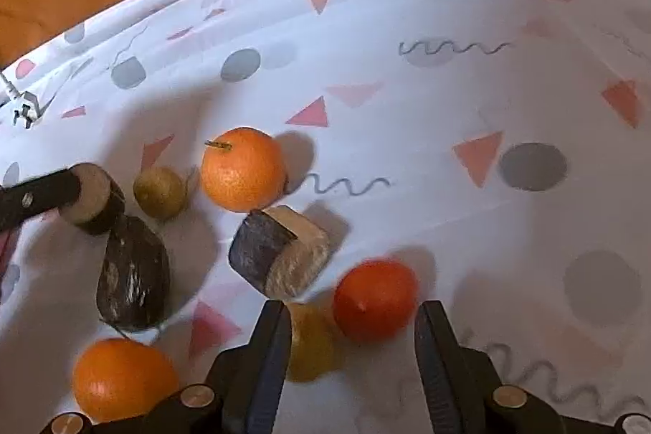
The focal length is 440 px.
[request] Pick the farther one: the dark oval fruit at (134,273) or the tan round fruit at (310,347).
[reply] the dark oval fruit
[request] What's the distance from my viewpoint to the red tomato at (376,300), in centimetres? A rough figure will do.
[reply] 14 centimetres
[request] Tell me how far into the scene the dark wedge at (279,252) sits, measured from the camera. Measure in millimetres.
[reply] 149 millimetres
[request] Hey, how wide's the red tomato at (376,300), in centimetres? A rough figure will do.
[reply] 3 centimetres
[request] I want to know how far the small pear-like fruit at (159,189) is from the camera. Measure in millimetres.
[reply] 205 millimetres
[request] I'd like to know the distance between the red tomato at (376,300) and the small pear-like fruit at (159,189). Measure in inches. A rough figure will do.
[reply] 5 inches
